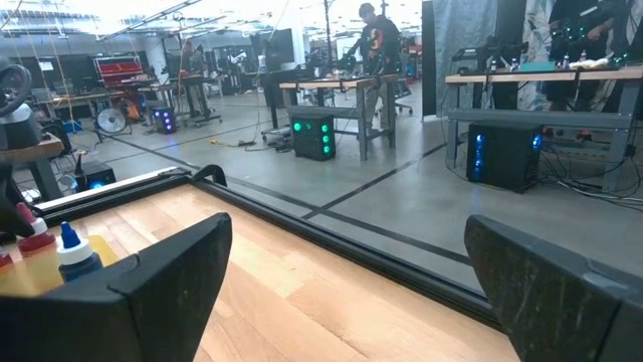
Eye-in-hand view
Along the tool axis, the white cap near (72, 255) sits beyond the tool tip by 0.176 meters.
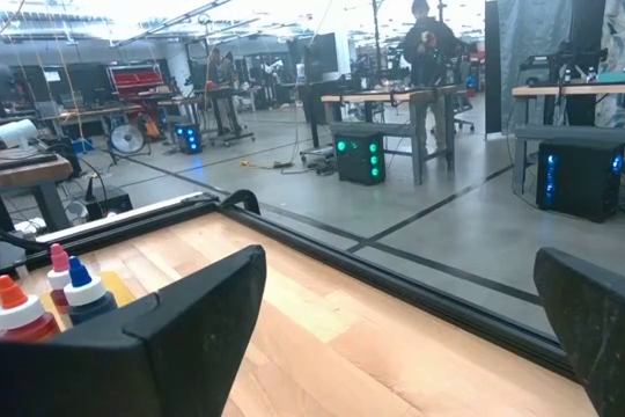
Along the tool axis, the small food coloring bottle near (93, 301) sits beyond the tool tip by 0.179 meters.
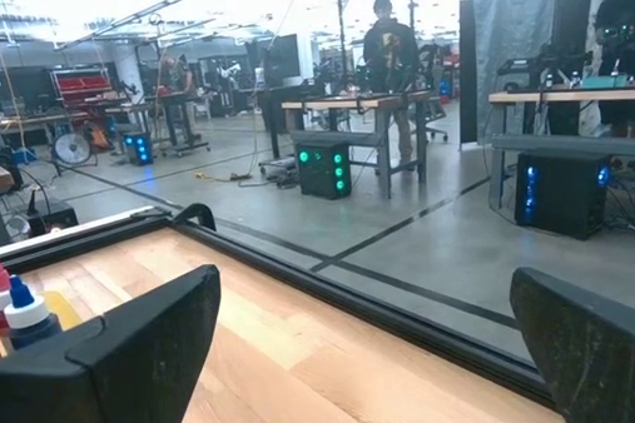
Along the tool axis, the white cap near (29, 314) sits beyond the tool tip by 0.179 meters.
